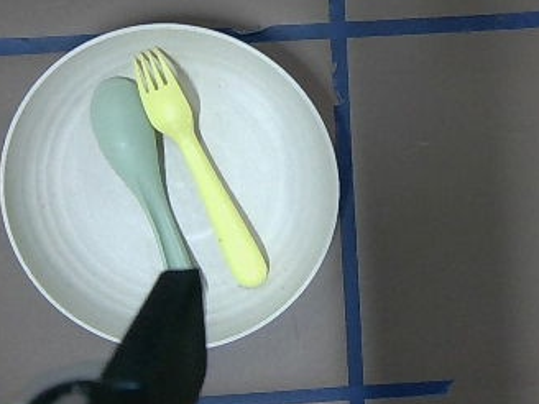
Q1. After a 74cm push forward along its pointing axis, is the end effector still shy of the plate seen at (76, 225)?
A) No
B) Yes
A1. A)

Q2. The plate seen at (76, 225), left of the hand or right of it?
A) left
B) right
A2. A)

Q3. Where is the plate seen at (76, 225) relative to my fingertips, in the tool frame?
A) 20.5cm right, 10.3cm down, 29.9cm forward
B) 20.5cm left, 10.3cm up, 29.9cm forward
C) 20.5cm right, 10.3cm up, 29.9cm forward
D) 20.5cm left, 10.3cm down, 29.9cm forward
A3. D)

